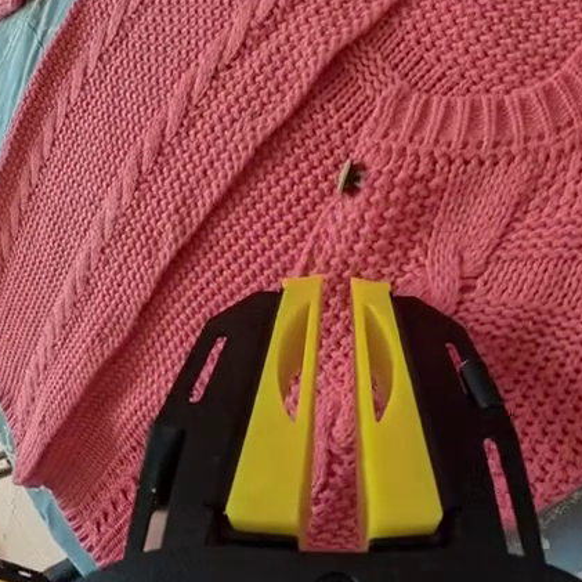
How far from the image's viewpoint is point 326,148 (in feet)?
0.592

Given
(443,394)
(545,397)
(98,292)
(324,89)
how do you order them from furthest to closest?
(98,292), (324,89), (545,397), (443,394)

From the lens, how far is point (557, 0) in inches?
4.82

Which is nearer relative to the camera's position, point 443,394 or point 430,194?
point 443,394

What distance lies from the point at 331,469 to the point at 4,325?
1.147ft

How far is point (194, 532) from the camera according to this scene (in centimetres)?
5.7

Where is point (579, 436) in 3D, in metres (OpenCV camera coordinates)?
(0.109, 0.057, 0.115)

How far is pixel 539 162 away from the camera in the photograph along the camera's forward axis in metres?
0.135

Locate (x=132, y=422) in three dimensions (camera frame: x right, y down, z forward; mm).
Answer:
(-111, 89, 248)

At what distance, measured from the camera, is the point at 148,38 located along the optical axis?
22.8 centimetres

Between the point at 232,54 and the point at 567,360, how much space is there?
0.226 meters

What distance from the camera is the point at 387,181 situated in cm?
15.7

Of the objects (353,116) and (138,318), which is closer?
(353,116)

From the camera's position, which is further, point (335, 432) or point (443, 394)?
point (335, 432)

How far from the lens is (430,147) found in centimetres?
15.3

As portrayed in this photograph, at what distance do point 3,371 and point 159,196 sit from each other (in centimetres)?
28.7

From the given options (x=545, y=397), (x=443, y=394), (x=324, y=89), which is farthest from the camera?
(x=324, y=89)

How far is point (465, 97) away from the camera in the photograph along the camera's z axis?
0.477 feet

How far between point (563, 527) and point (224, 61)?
0.311m

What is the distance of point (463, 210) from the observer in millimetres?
151

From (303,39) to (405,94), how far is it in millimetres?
62

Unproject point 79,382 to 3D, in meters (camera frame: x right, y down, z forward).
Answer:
(-0.155, 0.065, 0.257)

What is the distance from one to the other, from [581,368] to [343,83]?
168mm
